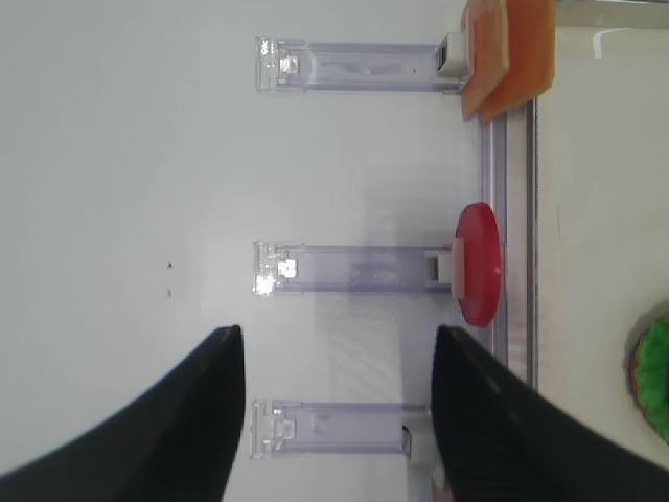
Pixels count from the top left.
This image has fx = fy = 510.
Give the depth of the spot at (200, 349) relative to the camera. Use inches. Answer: 4.1 in
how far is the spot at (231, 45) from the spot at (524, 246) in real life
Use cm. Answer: 26.5 cm
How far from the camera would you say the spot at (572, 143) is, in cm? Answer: 38.8 cm
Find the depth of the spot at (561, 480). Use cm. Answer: 6.1 cm
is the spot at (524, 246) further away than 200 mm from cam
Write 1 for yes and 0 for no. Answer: 1
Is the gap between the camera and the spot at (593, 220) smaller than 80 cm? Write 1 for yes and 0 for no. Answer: 1
